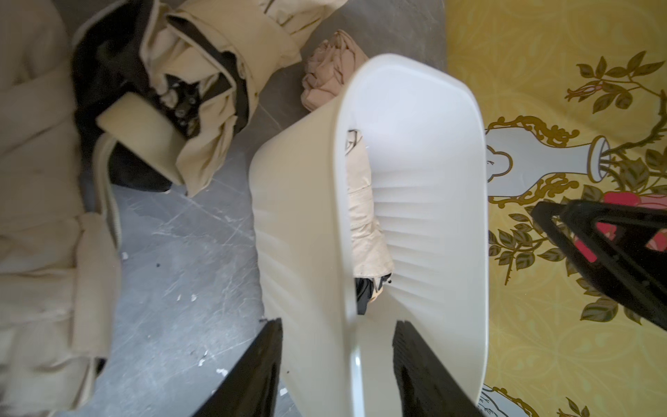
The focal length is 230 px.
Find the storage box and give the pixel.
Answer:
(300, 252)

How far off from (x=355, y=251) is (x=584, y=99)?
445mm

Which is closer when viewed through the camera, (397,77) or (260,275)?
(397,77)

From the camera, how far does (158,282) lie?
0.162m

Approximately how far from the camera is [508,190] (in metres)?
0.455

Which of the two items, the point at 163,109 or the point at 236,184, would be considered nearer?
the point at 163,109

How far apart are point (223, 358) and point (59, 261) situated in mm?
135

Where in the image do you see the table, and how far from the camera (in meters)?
(180,252), 0.170 meters

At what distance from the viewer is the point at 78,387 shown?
104 mm

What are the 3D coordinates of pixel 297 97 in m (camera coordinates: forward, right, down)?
(0.232, -0.037, -0.098)

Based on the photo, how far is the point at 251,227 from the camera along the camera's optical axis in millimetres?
203

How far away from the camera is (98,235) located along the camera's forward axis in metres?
0.117

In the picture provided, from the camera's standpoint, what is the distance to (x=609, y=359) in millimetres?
390

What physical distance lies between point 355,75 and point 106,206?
14.7cm

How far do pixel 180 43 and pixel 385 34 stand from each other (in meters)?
0.283

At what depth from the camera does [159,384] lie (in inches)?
6.46

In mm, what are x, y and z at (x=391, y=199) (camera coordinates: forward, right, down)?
(255, 62, -2)

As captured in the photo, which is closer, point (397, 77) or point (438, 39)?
point (397, 77)

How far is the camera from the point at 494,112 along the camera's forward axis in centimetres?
45.0

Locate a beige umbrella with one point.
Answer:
(43, 216)
